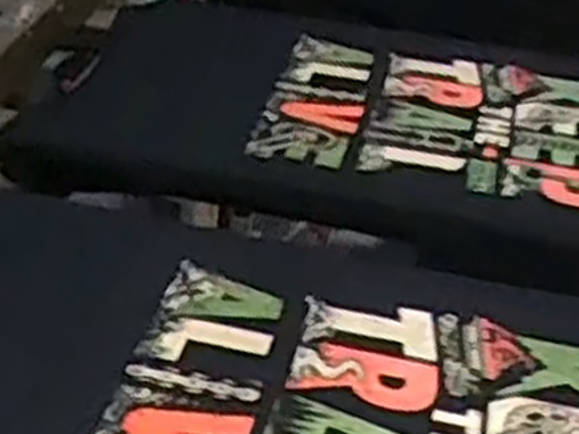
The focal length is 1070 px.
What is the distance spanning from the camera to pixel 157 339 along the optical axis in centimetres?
77.6

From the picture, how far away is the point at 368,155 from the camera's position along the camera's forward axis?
1030 millimetres

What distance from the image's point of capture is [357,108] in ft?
3.670

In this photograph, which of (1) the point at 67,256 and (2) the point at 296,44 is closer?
(1) the point at 67,256

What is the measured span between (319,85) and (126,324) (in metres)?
0.385

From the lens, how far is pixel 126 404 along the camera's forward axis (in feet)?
2.377

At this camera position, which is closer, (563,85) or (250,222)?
(250,222)

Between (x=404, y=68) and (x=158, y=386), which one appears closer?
(x=158, y=386)

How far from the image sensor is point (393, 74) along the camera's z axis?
1.181 m

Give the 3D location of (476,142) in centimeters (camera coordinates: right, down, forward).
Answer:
(18.5, -7.3, 107.2)

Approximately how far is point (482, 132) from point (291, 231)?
0.229 meters

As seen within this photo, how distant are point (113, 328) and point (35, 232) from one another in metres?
0.106

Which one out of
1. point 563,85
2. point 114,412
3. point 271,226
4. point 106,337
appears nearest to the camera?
point 114,412

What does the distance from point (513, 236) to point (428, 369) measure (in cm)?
25.0

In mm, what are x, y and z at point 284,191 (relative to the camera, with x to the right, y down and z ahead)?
(-4, -23, 993)

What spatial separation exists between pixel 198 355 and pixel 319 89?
45.3 centimetres

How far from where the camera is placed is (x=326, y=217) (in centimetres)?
98.7

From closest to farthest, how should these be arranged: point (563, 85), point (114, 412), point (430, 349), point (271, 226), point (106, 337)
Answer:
point (114, 412), point (430, 349), point (106, 337), point (271, 226), point (563, 85)

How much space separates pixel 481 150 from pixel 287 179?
20.1 cm

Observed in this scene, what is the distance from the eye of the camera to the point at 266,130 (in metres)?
1.047

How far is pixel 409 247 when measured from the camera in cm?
97.4

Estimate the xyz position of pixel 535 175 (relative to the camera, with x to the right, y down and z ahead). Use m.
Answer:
(0.232, -0.038, 1.023)

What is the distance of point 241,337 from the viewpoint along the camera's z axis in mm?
796
